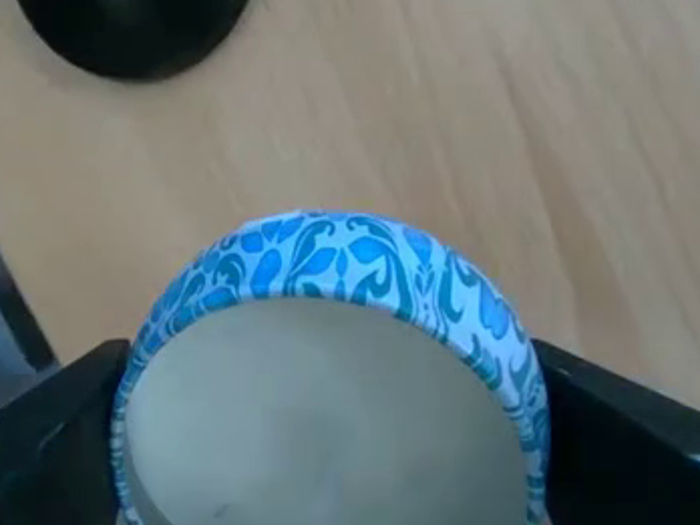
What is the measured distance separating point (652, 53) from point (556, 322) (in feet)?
0.19

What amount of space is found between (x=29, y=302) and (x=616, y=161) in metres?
0.16

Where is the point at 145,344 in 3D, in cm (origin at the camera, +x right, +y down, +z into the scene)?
(-2.7, 1.1, 8.3)

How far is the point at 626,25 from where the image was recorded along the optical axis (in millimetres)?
132

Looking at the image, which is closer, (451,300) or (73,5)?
(451,300)

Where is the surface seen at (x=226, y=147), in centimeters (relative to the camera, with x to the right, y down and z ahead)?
(-3.1, -2.8, 15.8)

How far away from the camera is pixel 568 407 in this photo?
0.299 feet

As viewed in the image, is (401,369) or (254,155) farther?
(254,155)

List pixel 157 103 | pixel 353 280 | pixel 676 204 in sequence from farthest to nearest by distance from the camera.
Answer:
1. pixel 157 103
2. pixel 676 204
3. pixel 353 280

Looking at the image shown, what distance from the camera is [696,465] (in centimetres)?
7.0

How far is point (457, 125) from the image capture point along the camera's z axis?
14.4 centimetres

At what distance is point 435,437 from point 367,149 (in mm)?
79

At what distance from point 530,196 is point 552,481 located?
0.07m

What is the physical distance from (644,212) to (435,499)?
8.1 centimetres

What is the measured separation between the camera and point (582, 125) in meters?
0.14

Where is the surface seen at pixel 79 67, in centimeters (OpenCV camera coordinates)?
(-6.9, -5.0, 15.7)

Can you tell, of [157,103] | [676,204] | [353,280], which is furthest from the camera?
[157,103]

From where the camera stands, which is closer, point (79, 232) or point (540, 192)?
point (540, 192)

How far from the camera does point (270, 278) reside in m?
0.08

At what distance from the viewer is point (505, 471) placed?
0.09 meters

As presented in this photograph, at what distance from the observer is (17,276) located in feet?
0.60

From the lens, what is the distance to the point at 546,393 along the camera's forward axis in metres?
0.10

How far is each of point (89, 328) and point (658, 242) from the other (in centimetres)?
14.6
